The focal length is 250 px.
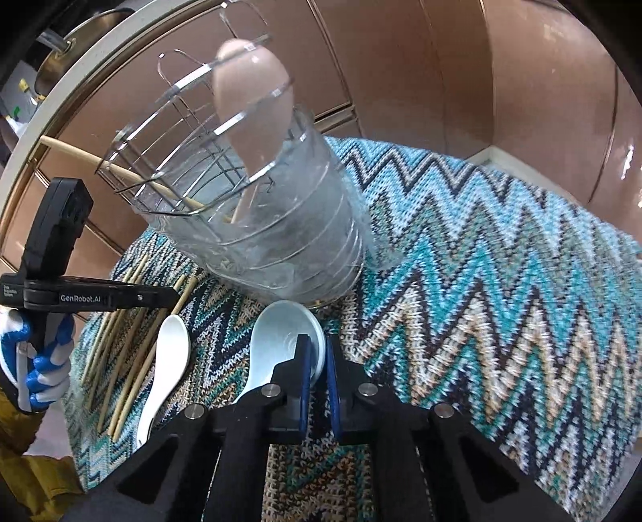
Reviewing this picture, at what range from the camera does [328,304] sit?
13.0 centimetres

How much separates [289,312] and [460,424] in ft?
0.293

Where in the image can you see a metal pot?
[56, 64]

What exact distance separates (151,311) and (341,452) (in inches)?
7.75

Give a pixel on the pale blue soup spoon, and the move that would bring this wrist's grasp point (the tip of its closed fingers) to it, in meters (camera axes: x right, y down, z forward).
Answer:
[277,341], offset (-0.021, -0.005, -0.009)

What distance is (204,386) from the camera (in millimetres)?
131

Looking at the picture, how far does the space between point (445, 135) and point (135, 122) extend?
74.7cm

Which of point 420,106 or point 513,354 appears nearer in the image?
point 513,354

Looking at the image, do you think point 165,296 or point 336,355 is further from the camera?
point 165,296

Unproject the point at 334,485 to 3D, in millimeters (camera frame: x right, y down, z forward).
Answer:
(8, 93, 82)

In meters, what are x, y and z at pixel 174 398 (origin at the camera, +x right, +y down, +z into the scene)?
(-0.096, 0.080, 0.132)

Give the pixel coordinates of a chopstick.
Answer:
(100, 165)

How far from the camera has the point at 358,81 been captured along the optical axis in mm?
365

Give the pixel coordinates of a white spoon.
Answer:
[169, 353]

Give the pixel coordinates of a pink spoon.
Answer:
(253, 100)

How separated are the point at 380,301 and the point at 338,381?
56 millimetres

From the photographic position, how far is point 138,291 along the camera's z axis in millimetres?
147

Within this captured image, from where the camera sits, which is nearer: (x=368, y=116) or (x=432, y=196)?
(x=432, y=196)

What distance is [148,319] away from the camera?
0.186 m

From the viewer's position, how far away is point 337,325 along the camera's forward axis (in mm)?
125

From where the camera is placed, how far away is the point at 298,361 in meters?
0.092

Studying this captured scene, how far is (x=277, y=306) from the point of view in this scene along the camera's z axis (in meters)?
0.121
